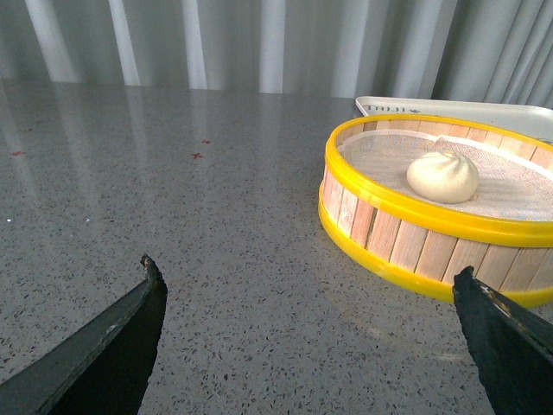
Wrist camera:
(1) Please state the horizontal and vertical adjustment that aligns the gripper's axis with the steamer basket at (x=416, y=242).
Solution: The gripper should go 0.082 metres to the right and 0.059 metres down.
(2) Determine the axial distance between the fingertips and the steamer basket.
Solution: 0.106 metres in the pointing direction.
